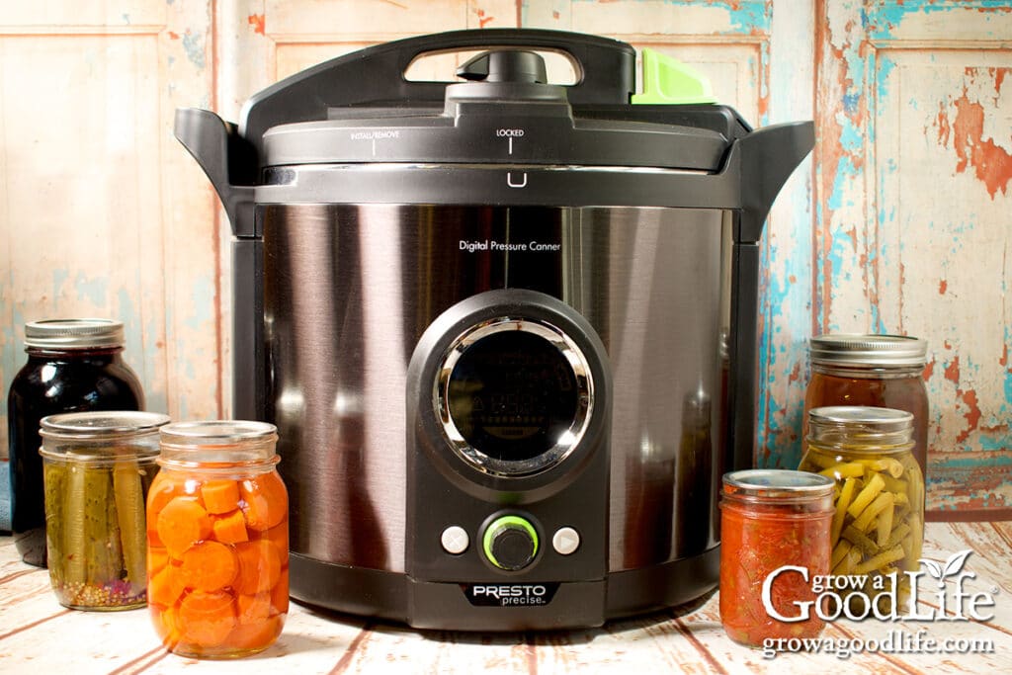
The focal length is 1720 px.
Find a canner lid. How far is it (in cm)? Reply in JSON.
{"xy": [496, 111], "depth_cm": 99.9}
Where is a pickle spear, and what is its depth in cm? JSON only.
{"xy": [130, 521], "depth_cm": 106.9}
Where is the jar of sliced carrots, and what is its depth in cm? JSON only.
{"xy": [217, 541], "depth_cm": 97.4}
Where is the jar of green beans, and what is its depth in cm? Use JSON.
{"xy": [870, 497], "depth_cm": 104.0}
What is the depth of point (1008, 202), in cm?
130.7
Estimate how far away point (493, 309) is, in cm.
98.8
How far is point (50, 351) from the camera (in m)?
1.16
